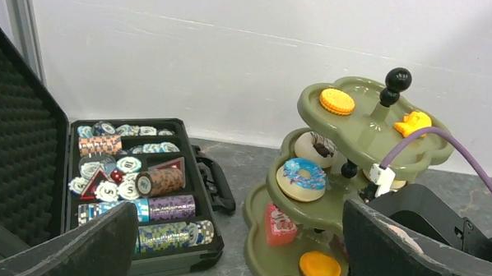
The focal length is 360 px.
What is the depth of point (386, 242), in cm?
10.3
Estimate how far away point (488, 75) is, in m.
0.734
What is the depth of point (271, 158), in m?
0.770
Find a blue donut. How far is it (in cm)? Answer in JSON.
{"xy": [311, 182], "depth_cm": 48.0}
